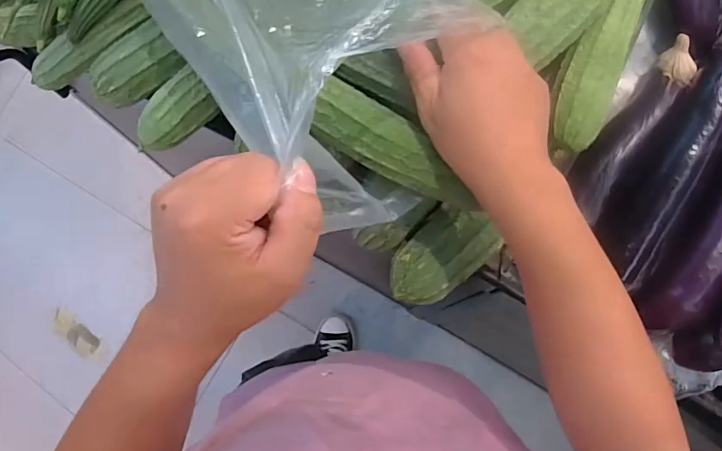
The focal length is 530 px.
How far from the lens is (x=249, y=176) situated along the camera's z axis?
0.778 ft

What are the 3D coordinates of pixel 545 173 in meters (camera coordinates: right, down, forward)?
(0.114, -0.033, 0.310)

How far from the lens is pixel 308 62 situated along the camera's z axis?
0.798 ft

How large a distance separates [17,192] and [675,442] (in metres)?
1.733

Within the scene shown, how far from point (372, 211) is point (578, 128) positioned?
18.1cm

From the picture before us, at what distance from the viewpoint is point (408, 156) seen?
347 millimetres

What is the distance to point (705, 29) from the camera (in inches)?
14.85

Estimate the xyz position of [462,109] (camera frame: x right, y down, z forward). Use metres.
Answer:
(0.062, -0.069, 0.305)

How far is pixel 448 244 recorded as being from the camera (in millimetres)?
421

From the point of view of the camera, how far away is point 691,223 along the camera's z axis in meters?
0.404

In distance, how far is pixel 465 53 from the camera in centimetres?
30.5

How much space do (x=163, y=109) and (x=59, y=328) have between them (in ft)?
3.885

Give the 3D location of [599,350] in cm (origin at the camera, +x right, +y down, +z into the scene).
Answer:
(15.1, 7.2, 29.6)

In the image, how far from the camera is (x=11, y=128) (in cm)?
146.9

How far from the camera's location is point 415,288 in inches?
16.45
